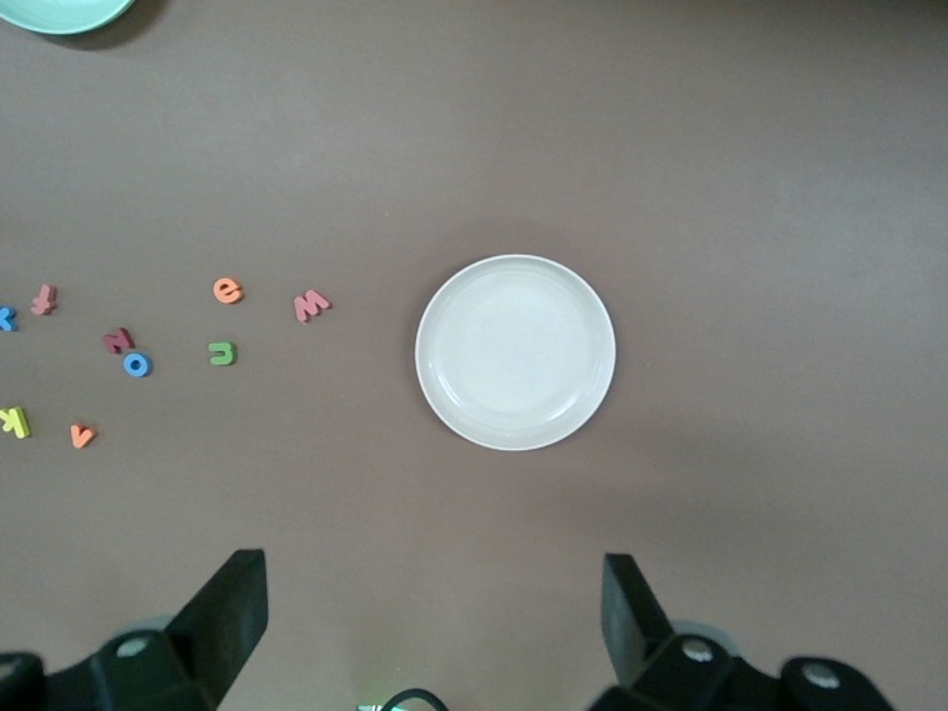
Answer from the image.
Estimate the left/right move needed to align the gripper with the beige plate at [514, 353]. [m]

0.053 to the right

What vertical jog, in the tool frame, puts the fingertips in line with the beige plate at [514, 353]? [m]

0.015 up

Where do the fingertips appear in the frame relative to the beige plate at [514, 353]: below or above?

below

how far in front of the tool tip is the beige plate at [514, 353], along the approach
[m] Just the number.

0.430

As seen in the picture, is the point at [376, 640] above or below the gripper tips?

below

